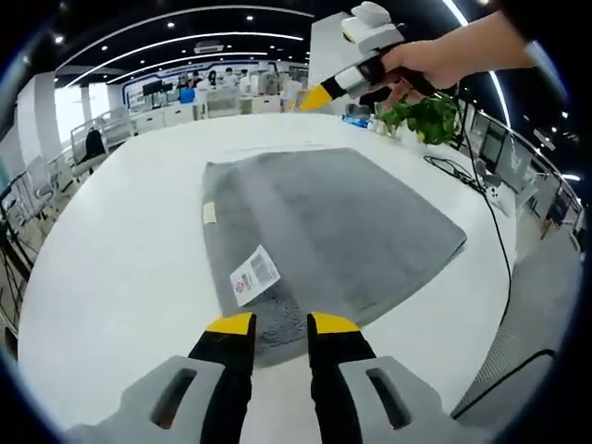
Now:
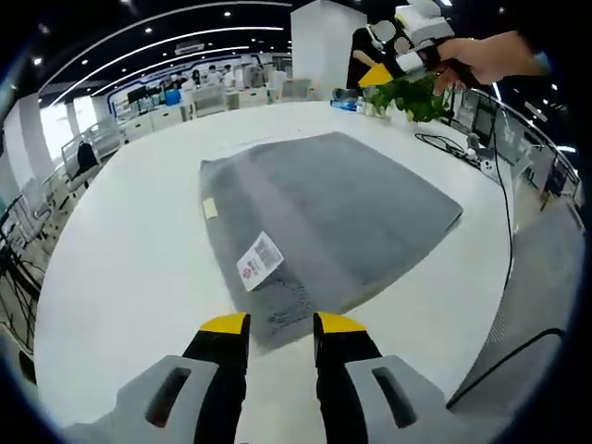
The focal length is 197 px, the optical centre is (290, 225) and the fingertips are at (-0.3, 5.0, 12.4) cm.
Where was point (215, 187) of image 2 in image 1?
[217, 191]
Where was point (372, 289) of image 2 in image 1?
[370, 313]
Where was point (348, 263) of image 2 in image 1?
[346, 284]
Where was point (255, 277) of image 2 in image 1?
[248, 292]
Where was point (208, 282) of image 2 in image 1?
[199, 291]
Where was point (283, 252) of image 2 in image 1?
[279, 270]
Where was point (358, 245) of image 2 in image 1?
[359, 266]
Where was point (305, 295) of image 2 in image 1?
[298, 316]
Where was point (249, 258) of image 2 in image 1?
[243, 271]
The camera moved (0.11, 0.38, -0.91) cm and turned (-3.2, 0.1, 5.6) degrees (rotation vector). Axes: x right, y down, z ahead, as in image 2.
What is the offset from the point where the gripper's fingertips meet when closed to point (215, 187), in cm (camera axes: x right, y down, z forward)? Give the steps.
Match in image 1: (217, 191)
Lens distortion: small
Corrected for the turn = (217, 191) rotated by (3.2, -0.1, -5.6) degrees = (212, 187)
Shift in x = 212 - 215 = -3 px, too small to triangulate
Estimated depth ≈ 29.1 cm
Right of the camera ≈ -11.8 cm
Down from the camera ≈ -6.1 cm
Offset = (right, down, depth) - fingertips = (-11.8, -6.1, 29.1) - (-0.3, 5.0, 12.4) = (-11.5, -11.1, 16.7) cm
Would the fingertips close on that exact spot? no
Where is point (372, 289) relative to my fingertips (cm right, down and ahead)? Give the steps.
Match in image 1: (370, 313)
Lens distortion: too large to triangulate
Estimated depth ≈ 16.4 cm
Right of the camera ≈ 7.6 cm
Down from the camera ≈ 5.9 cm
Offset = (right, down, depth) - fingertips = (7.6, 5.9, 16.4) - (-0.3, 5.0, 12.4) = (7.9, 0.9, 4.0) cm
Would the fingertips close on that exact spot? no
